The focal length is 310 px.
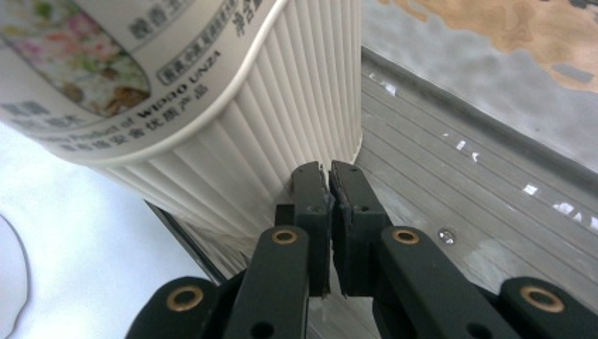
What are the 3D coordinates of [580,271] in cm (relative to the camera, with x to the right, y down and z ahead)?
(12.4, 4.5, 13.4)

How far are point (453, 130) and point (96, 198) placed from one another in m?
0.22

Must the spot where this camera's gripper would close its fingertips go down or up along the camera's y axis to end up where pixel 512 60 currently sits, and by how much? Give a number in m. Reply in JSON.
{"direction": "up", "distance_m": 0.057}

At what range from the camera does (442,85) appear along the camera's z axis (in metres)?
0.18

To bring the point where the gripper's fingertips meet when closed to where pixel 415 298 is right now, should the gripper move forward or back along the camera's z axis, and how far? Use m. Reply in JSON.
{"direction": "back", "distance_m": 0.058}

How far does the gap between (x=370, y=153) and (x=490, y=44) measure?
77 mm

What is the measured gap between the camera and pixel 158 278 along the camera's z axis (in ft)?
0.54

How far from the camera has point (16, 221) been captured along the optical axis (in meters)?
0.19

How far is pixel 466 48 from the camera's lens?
155 millimetres

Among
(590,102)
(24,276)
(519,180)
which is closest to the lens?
(590,102)

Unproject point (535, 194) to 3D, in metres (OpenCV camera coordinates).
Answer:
(0.117, 0.012, 0.151)

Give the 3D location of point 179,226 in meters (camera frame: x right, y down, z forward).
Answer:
(-0.068, 0.033, 0.174)

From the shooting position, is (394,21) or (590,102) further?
(394,21)

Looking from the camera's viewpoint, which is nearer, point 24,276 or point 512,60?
point 512,60

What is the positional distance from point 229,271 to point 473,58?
16.6 centimetres

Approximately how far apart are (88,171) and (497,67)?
0.25 m

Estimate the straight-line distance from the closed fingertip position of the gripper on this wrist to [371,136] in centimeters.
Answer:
7.9

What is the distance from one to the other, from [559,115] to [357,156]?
9.6 centimetres

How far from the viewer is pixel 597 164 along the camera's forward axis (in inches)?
5.80

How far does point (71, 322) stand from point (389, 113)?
210 millimetres

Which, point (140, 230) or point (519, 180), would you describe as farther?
point (140, 230)

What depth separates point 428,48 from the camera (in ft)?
0.56

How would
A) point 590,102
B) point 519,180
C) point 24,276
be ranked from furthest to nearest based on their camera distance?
1. point 24,276
2. point 519,180
3. point 590,102

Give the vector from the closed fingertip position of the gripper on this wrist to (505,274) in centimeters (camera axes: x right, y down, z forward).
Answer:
(8.5, 4.1, 2.5)

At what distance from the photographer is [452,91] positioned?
0.18 m

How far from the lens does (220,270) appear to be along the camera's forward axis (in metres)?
0.16

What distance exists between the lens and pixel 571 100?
0.442ft
